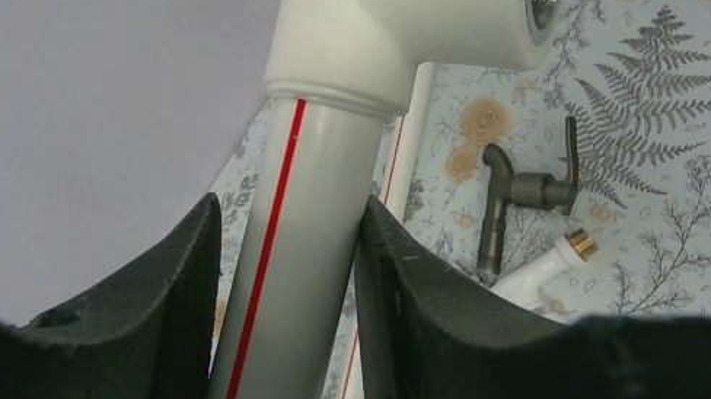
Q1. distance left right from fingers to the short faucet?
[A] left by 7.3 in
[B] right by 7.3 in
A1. B

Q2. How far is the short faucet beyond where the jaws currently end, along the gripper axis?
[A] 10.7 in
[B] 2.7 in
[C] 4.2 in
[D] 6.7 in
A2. D

